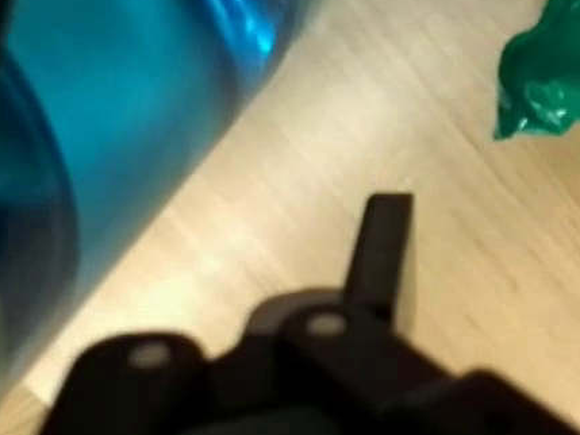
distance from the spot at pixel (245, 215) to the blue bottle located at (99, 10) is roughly 12.1 cm
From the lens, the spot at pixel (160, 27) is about 18.0 cm away.
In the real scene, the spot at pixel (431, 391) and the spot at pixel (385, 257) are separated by 3.7 cm, point to point.
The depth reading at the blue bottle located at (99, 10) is 16.7 cm.
